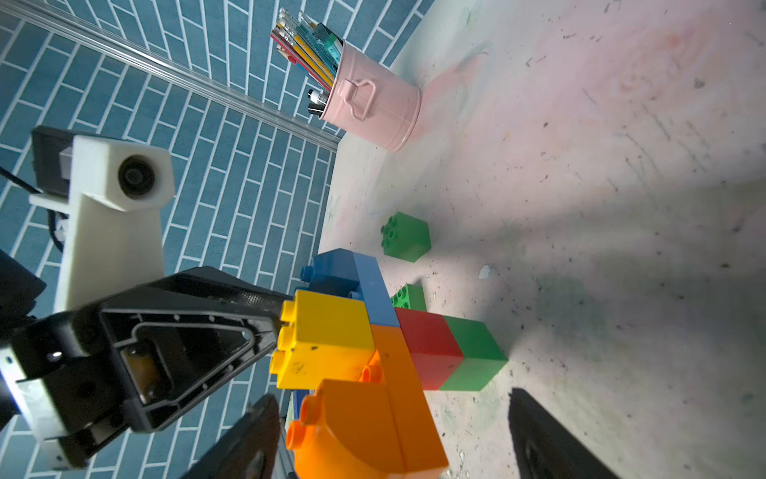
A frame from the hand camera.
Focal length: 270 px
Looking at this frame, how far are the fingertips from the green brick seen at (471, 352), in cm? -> 8.8 centimeters
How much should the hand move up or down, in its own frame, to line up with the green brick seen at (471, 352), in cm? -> Down: 3.9 centimeters
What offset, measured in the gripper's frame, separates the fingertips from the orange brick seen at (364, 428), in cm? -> Left: 0.9 centimeters, then down: 0.8 centimeters, then back: 0.4 centimeters
